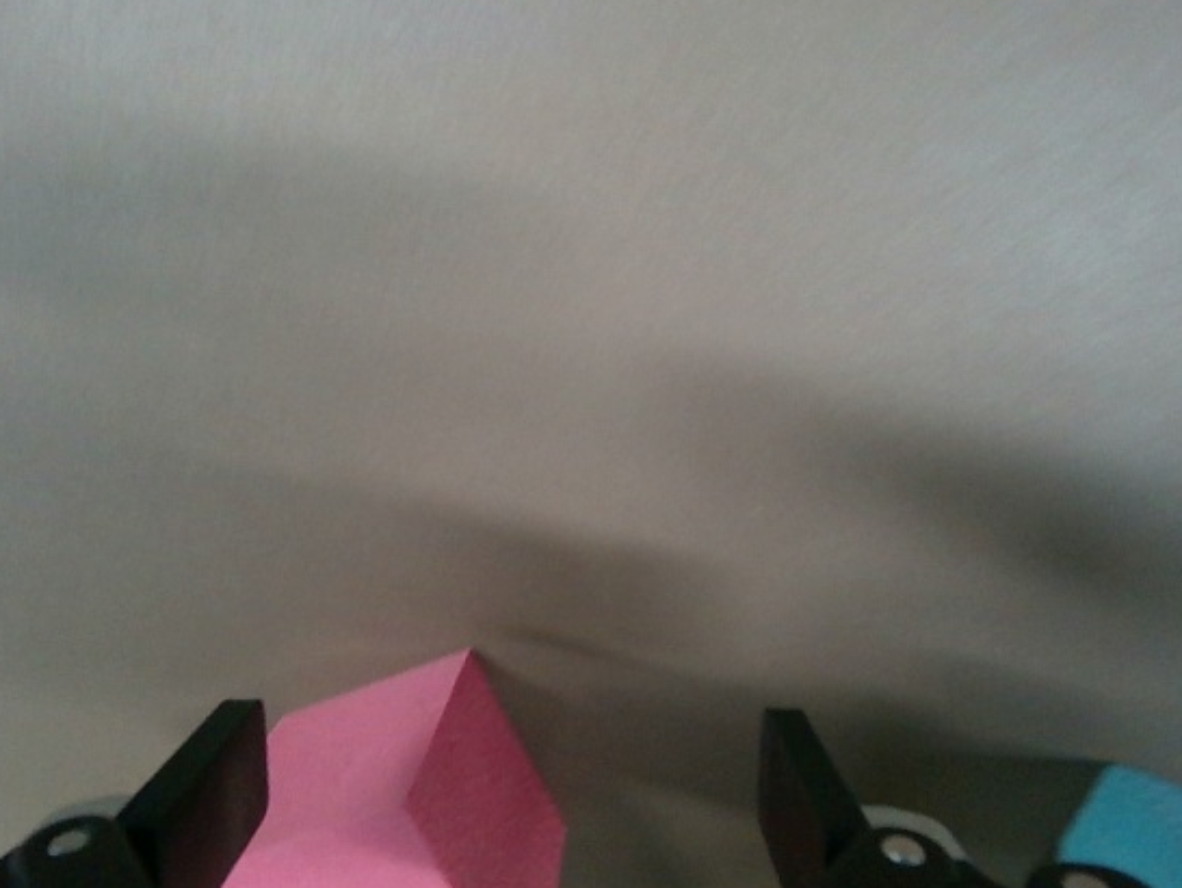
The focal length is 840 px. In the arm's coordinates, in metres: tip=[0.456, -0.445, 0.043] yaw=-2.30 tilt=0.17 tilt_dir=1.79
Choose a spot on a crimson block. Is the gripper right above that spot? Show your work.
Crimson block: pixel (390, 834)
Where the gripper would land: (546, 632)
Error right in the picture ≈ -0.023 m
Error up in the picture ≈ -0.014 m
Picture right, in the arm's axes = (cos(yaw), sin(yaw)) = (cos(-2.30), sin(-2.30)) = (-0.666, -0.746)
Picture up, in the arm's axes = (-sin(yaw), cos(yaw)) = (0.746, -0.666)
Move = error right × picture right + error up × picture up = -0.023 × (-0.666, -0.746) + (-0.014) × (0.746, -0.666) = (0.005, 0.026) m
Goal = tip + move = (0.456, -0.445) + (0.005, 0.026) = (0.461, -0.419) m
Length of the move = √(0.005² + 0.026²) = 0.026 m
Lined up (within 0.02 m)? 0.026 ≥ 0.02, so no
